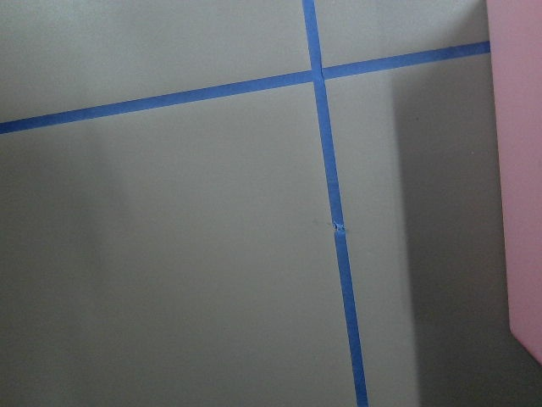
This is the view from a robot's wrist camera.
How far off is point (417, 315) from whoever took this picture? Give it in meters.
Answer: 0.352 meters.
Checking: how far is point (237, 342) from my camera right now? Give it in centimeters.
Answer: 36.7 centimeters.
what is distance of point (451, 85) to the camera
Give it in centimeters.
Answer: 33.2 centimeters.
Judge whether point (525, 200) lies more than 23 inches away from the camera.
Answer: No.
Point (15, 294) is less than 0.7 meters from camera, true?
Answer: Yes.
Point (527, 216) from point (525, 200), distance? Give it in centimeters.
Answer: 1.2 centimeters.
